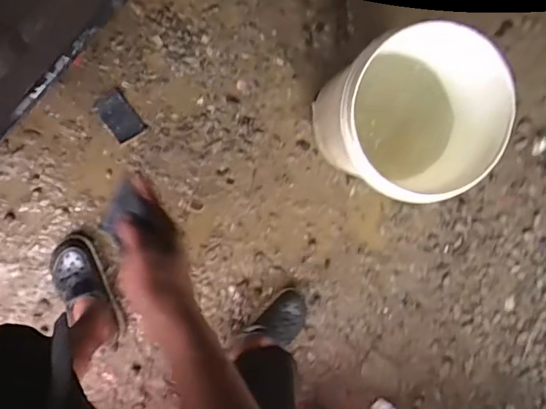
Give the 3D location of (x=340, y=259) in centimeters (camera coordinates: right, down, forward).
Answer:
(16.2, 13.3, 123.0)

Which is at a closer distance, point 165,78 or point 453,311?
point 165,78

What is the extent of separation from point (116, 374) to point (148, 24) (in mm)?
790

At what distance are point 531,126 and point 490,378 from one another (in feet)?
2.10

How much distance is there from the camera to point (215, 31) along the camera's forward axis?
3.732 ft

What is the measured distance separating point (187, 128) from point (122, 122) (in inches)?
5.53

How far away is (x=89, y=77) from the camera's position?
1.10 metres

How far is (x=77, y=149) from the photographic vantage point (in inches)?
43.74

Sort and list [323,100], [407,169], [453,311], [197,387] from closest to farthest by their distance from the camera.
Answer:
1. [197,387]
2. [407,169]
3. [323,100]
4. [453,311]

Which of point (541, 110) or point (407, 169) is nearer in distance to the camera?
point (407, 169)

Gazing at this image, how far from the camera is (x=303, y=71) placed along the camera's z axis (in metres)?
1.17

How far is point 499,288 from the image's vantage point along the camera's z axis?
1.29 metres

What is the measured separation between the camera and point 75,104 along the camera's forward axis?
110.1 centimetres

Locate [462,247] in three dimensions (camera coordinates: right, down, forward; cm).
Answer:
(46.9, 10.8, 126.9)

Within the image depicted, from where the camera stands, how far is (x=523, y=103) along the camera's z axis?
128.6cm

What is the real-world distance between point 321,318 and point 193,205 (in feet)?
1.34

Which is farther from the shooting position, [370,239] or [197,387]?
[370,239]

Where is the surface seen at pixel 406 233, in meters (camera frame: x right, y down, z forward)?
(0.324, 0.070, 1.241)

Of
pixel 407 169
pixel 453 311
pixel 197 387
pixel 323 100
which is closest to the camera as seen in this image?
pixel 197 387

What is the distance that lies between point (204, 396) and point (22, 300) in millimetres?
895

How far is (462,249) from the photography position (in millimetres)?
1269

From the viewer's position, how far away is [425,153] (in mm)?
1030

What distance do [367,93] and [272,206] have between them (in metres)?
0.34
